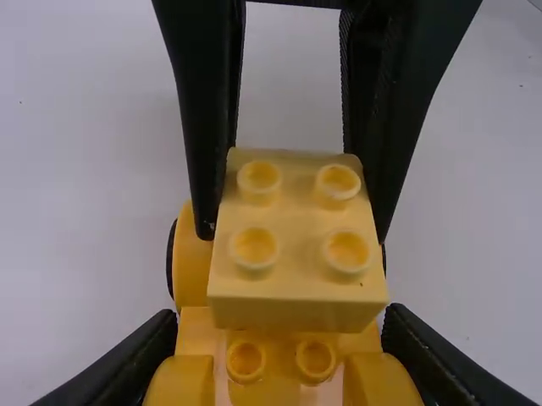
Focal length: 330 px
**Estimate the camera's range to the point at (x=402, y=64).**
about 60 millimetres

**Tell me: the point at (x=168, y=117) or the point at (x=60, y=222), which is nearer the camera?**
the point at (x=60, y=222)

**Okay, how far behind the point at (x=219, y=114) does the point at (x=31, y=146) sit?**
about 86 millimetres

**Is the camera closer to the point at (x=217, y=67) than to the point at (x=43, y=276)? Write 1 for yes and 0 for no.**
1

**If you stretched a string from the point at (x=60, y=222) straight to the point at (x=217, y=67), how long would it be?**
about 103 millimetres

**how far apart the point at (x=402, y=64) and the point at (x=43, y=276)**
about 126 millimetres

